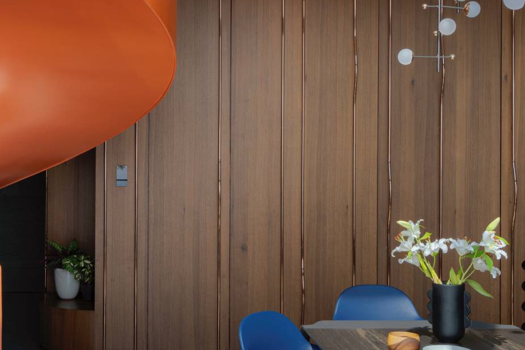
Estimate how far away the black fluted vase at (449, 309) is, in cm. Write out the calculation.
Opposite edges: (449, 283), (449, 343)
True span: about 24.3 cm
Apparent span = 343 - 283 = 60 px
Focal length: about 890 px
Depth = focal length * true span / apparent span = 890 * 24.3 / 60 = 360.4 cm
